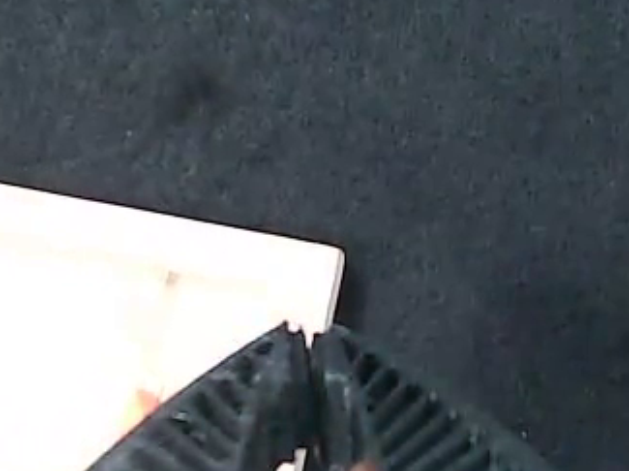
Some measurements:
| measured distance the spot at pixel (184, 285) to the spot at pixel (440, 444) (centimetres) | 8.2 |
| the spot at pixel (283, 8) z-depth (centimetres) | 18.6 |
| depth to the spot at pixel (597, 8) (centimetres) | 17.6 |
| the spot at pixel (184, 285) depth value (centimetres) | 17.6 |
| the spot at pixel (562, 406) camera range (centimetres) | 16.3 |
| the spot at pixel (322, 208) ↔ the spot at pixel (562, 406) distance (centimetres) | 6.0 |
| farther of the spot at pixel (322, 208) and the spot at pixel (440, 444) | spot at pixel (322, 208) |
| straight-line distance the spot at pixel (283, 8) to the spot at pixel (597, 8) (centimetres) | 6.5 |
